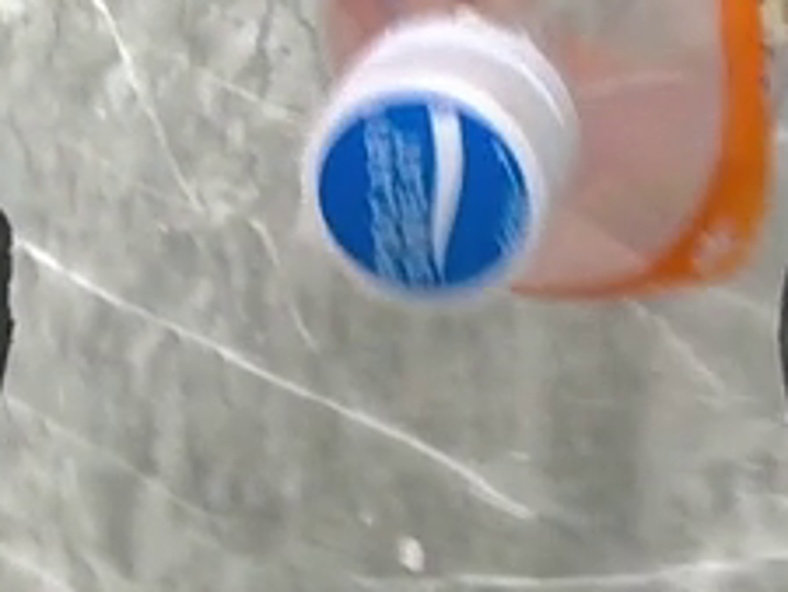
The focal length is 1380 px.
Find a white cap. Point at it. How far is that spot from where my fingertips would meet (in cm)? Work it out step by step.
Where the fingertips would meet: pixel (396, 263), depth ≈ 14.9 cm
White cap: pixel (443, 145), depth ≈ 15.3 cm
Forward = object depth − fingertip depth = 15.3 − 14.9 = 0.4 cm
Right of the fingertips ≈ 0.5 cm
Down from the fingertips ≈ -1.3 cm
Distance = √(forward² + right² + down²) = √(0.4² + 0.5² + (-1.3)²) = 1.4 cm
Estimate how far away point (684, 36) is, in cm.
19.6
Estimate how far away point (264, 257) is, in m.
0.40
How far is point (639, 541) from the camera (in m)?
0.35
